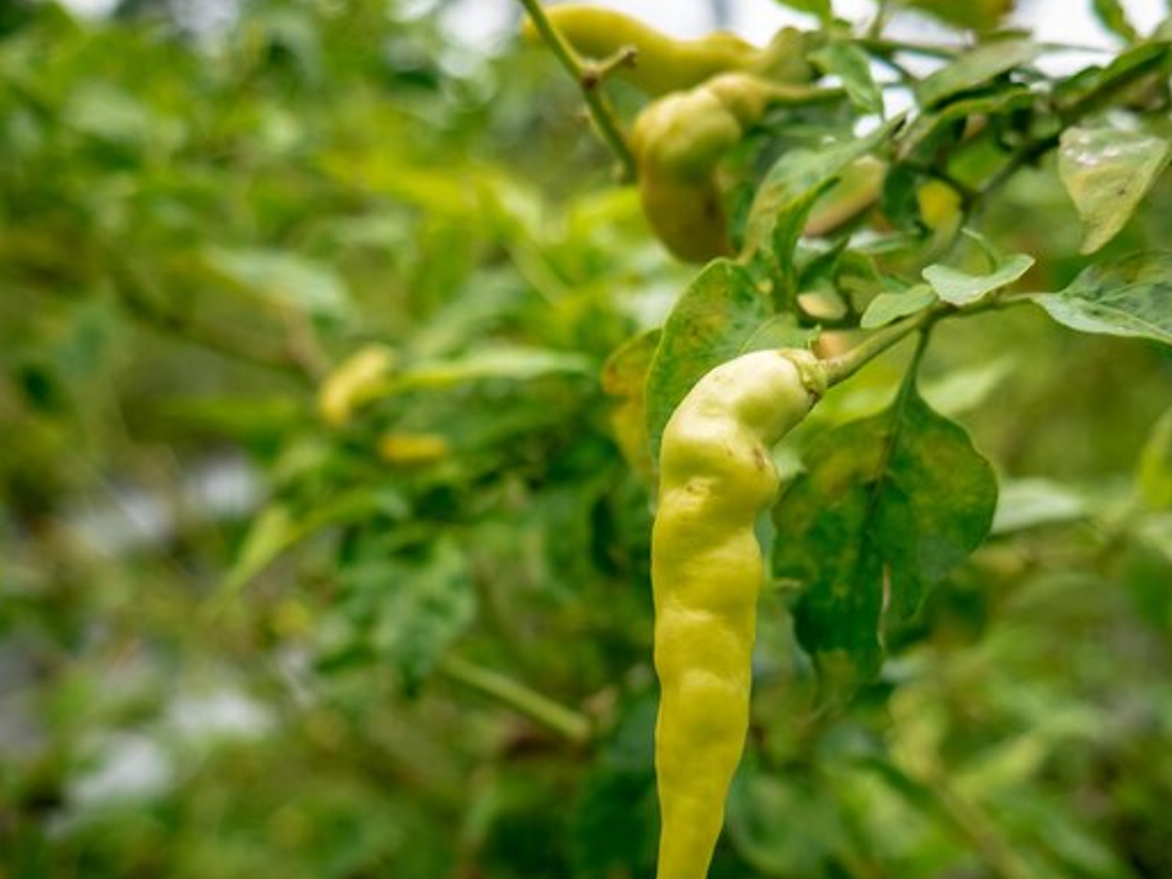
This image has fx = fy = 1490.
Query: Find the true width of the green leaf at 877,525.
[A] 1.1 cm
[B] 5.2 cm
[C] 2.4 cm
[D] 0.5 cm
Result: [C]
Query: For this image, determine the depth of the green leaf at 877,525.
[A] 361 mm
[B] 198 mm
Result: [B]
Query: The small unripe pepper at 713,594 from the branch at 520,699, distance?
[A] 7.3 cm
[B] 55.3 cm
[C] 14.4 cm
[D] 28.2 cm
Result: [C]
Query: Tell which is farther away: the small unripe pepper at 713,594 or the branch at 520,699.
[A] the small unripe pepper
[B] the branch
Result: [B]
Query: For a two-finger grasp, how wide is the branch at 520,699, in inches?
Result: 0.2 in.
